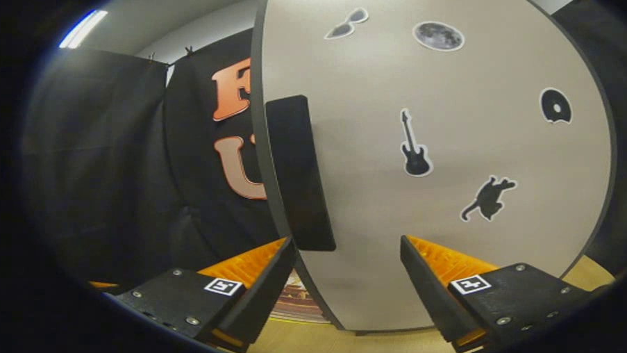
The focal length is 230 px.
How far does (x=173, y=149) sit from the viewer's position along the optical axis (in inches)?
32.63

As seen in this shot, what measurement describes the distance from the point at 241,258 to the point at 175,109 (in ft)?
3.55

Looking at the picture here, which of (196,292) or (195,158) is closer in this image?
(196,292)

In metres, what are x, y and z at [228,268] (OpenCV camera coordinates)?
(-0.047, 0.056, 0.103)

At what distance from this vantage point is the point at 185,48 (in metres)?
0.81

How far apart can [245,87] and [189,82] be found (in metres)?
0.34

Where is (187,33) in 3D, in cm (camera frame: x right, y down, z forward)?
(-73.6, -83.4, 81.1)

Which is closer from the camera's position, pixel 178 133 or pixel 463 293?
pixel 463 293

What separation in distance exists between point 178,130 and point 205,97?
0.728ft

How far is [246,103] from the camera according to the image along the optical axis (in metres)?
0.88

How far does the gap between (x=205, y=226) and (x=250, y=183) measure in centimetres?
29.6

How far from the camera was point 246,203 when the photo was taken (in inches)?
37.28

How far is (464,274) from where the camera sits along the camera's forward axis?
0.08m

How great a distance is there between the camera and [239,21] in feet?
2.78

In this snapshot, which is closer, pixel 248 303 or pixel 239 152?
pixel 248 303

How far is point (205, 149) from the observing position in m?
0.92

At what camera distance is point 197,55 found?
2.888 ft
